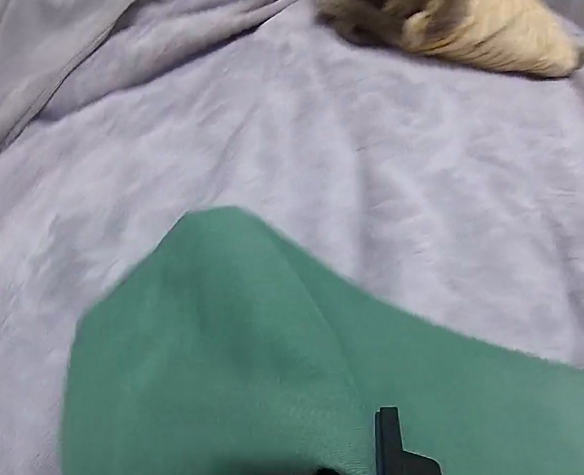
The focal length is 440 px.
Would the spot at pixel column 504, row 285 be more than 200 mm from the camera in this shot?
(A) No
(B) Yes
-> (B)
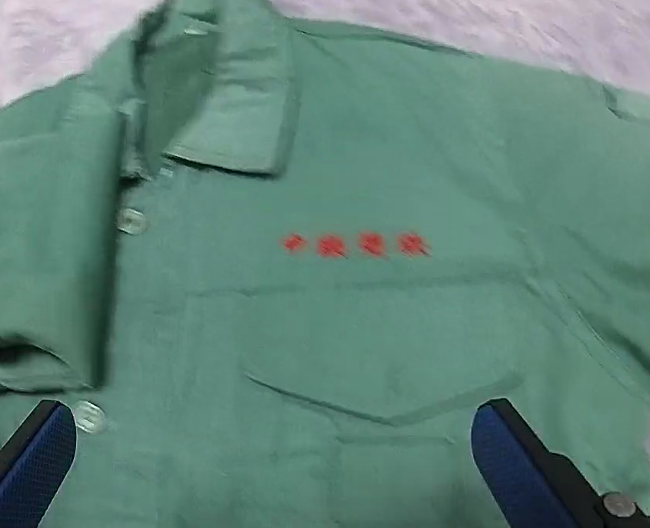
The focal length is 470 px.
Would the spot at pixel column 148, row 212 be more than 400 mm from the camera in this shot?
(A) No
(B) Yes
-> (A)
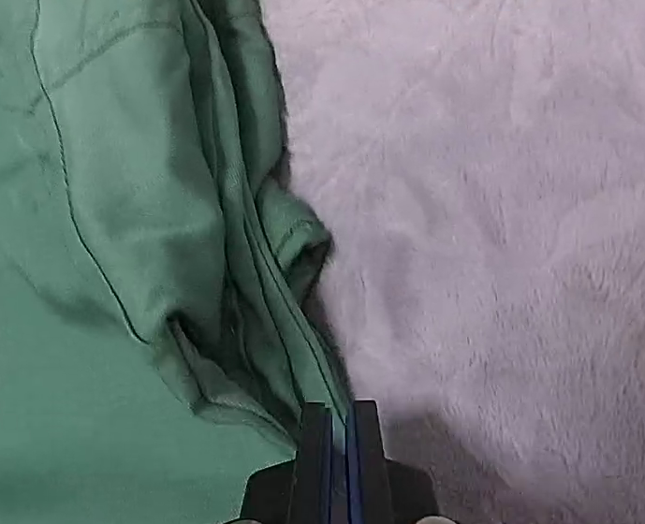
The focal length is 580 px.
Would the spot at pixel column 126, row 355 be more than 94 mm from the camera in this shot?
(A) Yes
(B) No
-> (A)
